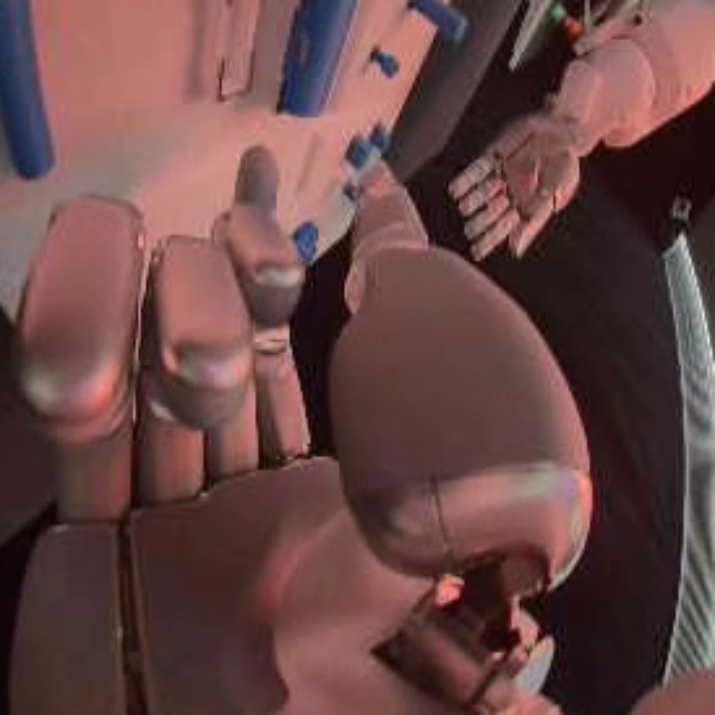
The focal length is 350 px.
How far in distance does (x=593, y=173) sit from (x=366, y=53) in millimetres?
2442

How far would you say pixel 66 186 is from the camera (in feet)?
0.331

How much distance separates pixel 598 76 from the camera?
0.306 meters

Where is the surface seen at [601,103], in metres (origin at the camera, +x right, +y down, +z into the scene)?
(0.298, -0.217, 0.315)

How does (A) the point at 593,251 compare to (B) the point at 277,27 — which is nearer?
(B) the point at 277,27

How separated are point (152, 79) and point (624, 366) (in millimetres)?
1824

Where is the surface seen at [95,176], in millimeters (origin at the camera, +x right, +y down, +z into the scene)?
(-109, -56, 110)

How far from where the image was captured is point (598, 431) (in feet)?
3.851

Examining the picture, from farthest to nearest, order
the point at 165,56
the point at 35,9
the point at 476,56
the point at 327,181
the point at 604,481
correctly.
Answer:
1. the point at 604,481
2. the point at 476,56
3. the point at 327,181
4. the point at 165,56
5. the point at 35,9

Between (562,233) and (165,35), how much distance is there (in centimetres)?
175.8

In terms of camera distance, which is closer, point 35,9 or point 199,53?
point 35,9

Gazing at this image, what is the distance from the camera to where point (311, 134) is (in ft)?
0.757

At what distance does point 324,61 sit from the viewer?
138 millimetres

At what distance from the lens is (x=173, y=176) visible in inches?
5.87

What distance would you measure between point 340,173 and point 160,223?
20.5 cm

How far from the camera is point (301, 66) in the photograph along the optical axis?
138mm

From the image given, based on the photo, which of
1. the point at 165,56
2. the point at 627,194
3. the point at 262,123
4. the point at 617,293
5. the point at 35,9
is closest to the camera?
the point at 35,9

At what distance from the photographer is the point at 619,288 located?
1579 millimetres

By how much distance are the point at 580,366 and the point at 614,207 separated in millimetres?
1332

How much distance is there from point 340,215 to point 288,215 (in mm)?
130

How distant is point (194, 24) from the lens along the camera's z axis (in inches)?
3.97

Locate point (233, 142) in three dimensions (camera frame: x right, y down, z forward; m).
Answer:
(-0.068, -0.094, 0.169)
